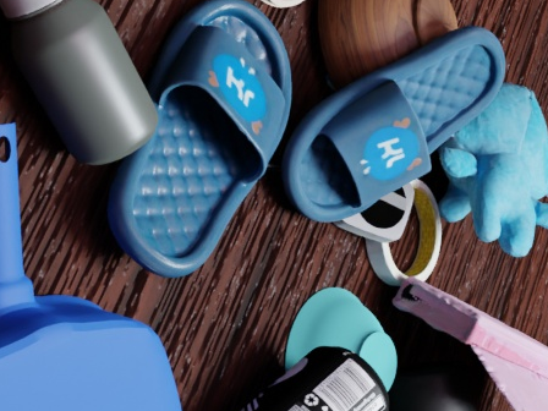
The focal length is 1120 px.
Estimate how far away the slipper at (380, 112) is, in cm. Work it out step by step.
Opposite edges: (285, 191), (504, 58)
Physical span parallel to the image plane ≈ 19.8 cm
Apparent span = sqrt((504 - 285)^2 + (191 - 58)^2) = 256 px
Depth = focal length * physical span / apparent span = 1120 * 19.8 / 256 = 86.6 cm
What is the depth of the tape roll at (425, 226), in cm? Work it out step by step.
Opposite edges: (436, 202), (377, 276)
Physical span parallel to the image plane ≈ 8.3 cm
Apparent span = sqrt((436 - 377)^2 + (276 - 202)^2) = 95 px
Depth = focal length * physical span / apparent span = 1120 * 8.3 / 95 = 97.9 cm
